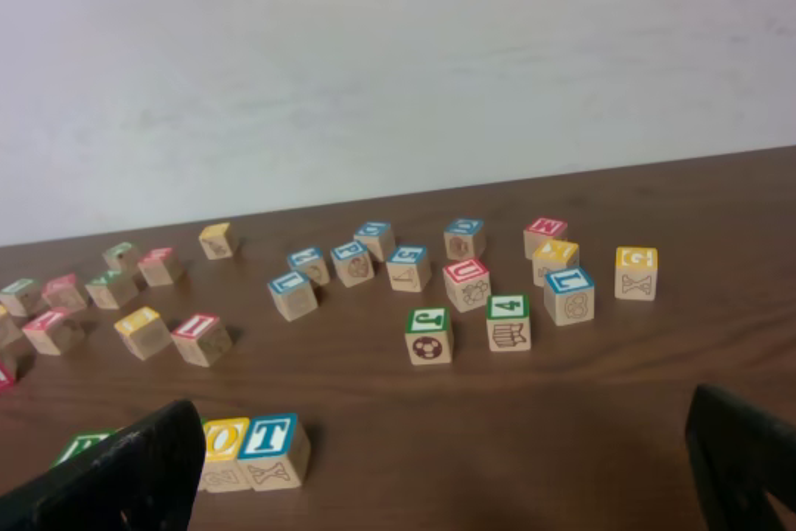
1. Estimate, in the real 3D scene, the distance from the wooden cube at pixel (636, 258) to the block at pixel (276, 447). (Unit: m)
Looks like 0.286 m.
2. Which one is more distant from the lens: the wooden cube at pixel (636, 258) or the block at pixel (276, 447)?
the wooden cube
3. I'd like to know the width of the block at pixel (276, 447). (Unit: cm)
Around 4.1 cm, I'd say.
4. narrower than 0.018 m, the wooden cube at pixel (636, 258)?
no
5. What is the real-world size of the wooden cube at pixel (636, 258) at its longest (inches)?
I'd put the wooden cube at pixel (636, 258) at 1.6 in.
